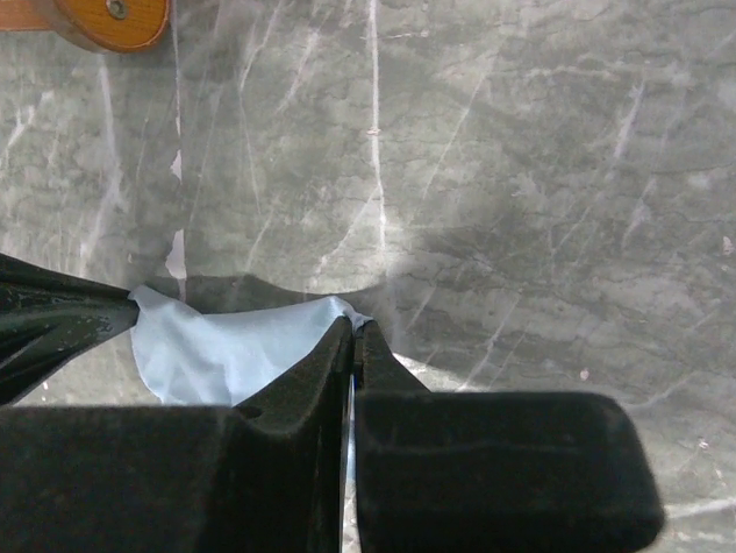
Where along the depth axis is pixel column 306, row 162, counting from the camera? I'd estimate 14.4 centimeters.
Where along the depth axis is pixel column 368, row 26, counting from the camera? I'd estimate 12.4 centimeters.
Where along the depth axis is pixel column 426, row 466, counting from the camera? I'd estimate 3.1 centimeters.
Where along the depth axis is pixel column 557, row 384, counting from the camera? I'd estimate 13.3 centimeters.
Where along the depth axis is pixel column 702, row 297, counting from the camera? I'd estimate 11.1 centimeters.
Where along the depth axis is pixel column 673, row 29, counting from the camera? I'd estimate 9.8 centimeters.
